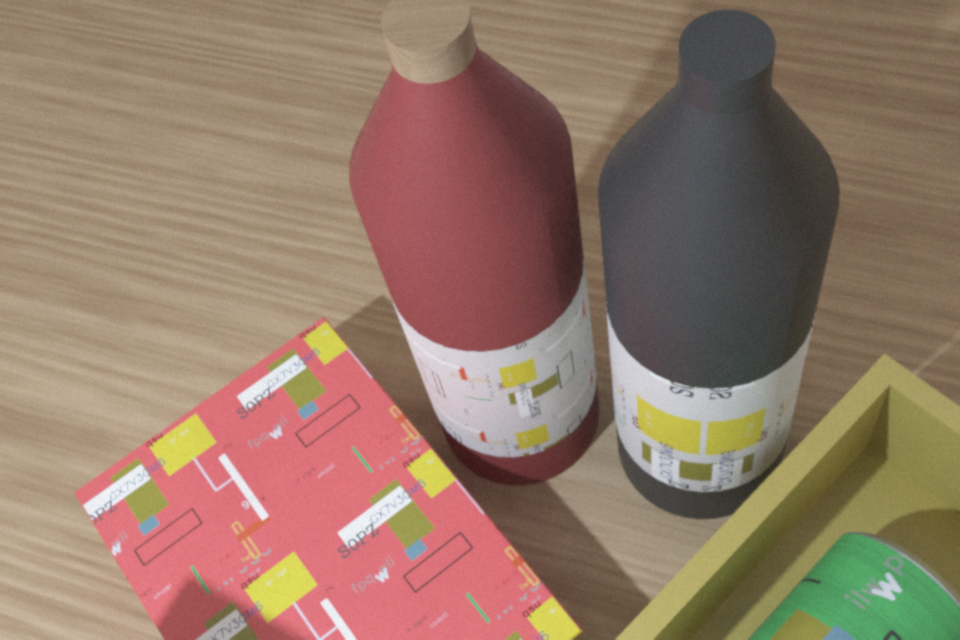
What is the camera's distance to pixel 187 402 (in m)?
0.70

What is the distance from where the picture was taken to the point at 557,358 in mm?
542

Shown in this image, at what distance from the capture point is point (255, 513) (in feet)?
1.95

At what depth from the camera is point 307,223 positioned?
2.465ft

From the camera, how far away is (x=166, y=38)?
0.85m

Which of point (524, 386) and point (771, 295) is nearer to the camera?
point (771, 295)

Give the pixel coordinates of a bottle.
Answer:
(480, 246)

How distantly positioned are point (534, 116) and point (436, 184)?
0.151 ft

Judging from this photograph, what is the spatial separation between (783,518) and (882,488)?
0.07 metres

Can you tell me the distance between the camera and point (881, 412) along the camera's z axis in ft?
1.95

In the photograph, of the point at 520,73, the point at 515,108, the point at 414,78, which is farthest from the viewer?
the point at 520,73

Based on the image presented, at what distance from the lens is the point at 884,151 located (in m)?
0.72

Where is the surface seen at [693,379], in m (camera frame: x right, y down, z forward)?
(0.086, 0.024, 0.487)

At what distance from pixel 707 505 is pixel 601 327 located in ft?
0.42

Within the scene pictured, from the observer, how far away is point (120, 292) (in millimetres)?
744

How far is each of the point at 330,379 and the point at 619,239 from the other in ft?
0.78

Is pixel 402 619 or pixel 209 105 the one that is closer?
pixel 402 619

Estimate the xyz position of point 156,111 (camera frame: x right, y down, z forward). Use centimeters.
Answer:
(-21.9, -14.1, 81.4)
